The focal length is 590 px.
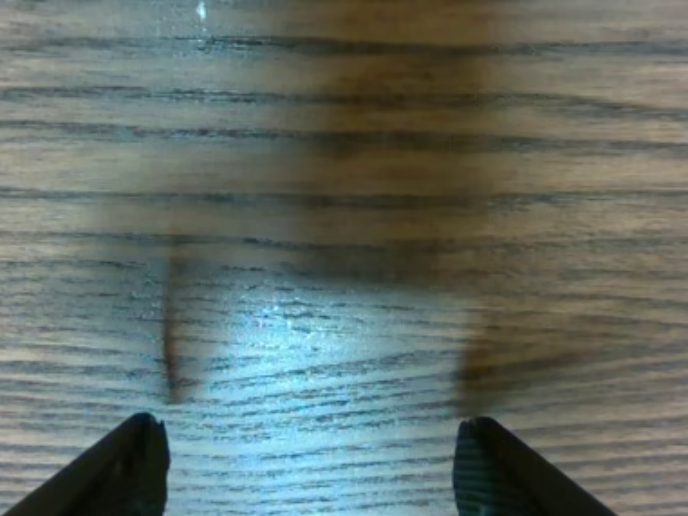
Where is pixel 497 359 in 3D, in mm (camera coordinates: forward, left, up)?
(101, -26, -17)

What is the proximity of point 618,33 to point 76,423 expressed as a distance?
0.108 m

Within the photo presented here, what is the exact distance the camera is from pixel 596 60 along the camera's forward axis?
0.079 meters

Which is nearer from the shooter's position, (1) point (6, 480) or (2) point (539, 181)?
(2) point (539, 181)

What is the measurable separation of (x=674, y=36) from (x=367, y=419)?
76 mm

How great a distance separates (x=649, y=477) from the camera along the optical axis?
0.376 ft

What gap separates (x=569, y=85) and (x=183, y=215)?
5.8cm

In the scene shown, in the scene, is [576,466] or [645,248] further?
[576,466]

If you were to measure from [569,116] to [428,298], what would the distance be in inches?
1.35

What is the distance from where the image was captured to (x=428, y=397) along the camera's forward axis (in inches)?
4.13

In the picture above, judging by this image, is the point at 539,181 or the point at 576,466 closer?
the point at 539,181

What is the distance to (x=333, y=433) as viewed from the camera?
0.355ft

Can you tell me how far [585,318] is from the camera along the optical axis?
9.8cm

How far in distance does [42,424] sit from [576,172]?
0.102m

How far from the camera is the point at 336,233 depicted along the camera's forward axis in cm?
8.9

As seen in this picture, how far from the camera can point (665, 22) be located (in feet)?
0.252

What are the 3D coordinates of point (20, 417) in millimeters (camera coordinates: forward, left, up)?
(106, 60, -30)

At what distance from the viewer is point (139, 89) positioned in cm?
7.9

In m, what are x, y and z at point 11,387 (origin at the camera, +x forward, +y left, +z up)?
(0.102, 0.060, -0.023)

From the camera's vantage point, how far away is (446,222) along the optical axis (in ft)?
0.292

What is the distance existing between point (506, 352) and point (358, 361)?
2.5 centimetres
